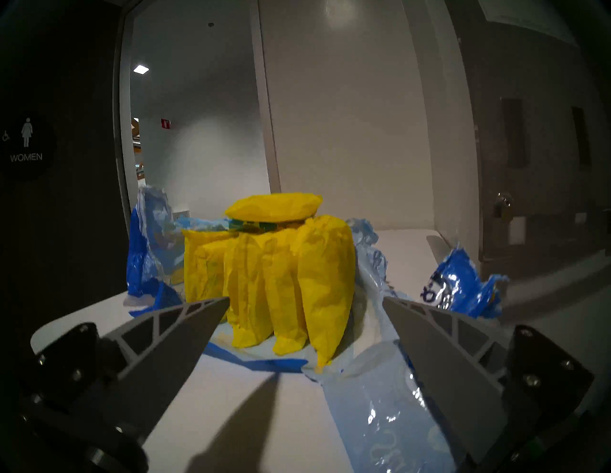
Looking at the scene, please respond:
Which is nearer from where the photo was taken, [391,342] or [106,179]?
[391,342]

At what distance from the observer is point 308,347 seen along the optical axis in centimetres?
16.9

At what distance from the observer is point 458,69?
25.2cm

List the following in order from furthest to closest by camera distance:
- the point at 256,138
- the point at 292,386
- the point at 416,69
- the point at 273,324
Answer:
the point at 256,138 → the point at 416,69 → the point at 273,324 → the point at 292,386

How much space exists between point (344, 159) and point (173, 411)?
654mm

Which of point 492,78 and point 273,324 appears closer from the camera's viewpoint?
point 273,324

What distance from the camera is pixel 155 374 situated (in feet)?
0.198

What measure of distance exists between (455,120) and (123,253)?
4.507 feet

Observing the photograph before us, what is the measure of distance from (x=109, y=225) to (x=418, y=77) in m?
1.352

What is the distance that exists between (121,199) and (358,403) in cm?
135.2

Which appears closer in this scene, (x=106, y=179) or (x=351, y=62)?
(x=351, y=62)

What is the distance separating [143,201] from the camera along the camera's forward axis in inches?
8.06

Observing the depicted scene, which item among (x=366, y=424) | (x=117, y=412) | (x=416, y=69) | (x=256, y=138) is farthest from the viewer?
(x=256, y=138)

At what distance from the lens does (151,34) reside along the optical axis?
1588 mm

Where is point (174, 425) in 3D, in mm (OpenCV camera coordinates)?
(-71, 103, 106)

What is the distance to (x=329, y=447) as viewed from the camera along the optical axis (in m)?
0.093

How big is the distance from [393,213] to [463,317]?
59.9cm

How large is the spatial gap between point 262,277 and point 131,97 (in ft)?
11.836

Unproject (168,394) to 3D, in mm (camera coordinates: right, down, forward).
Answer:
(-44, 51, 66)

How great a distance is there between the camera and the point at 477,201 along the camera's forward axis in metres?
0.264

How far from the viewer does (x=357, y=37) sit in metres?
0.565

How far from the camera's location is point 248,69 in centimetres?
225.1

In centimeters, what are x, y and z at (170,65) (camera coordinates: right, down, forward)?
(-141.9, -181.5, 208.1)
